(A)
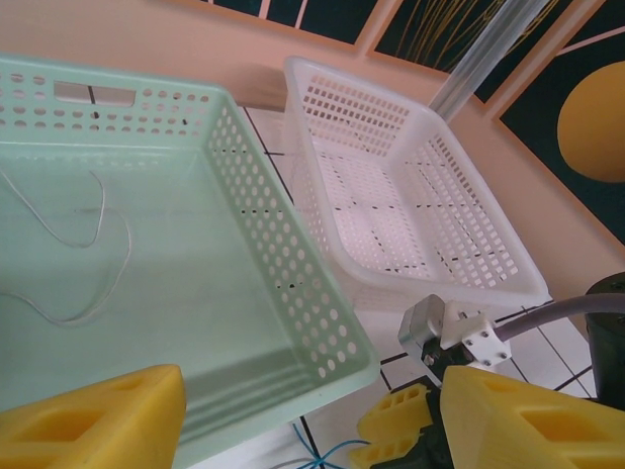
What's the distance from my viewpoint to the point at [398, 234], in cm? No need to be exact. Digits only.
54
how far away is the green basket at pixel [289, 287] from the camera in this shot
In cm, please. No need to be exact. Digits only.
36
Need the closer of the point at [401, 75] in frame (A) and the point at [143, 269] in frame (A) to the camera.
point at [143, 269] in frame (A)
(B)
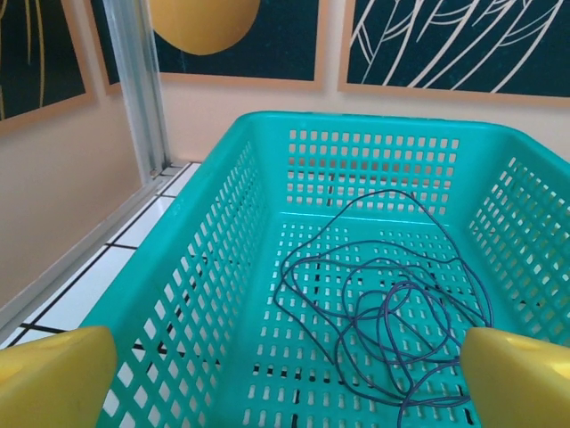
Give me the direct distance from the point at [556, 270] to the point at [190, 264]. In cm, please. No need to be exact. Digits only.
23
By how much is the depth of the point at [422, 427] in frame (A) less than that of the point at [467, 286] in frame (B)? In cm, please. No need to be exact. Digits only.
5
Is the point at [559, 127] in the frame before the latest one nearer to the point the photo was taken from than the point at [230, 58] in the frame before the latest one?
no
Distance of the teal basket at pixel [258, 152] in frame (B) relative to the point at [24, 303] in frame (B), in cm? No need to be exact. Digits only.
24
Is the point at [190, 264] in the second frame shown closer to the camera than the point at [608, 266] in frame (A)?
yes
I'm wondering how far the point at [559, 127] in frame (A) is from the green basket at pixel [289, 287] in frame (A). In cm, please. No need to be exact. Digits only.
57
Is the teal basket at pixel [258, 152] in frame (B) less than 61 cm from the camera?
yes
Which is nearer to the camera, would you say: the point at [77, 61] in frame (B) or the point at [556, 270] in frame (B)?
point at [556, 270] in frame (B)
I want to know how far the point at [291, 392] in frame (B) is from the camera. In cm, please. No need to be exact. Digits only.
21
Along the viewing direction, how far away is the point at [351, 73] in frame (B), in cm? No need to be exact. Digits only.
44
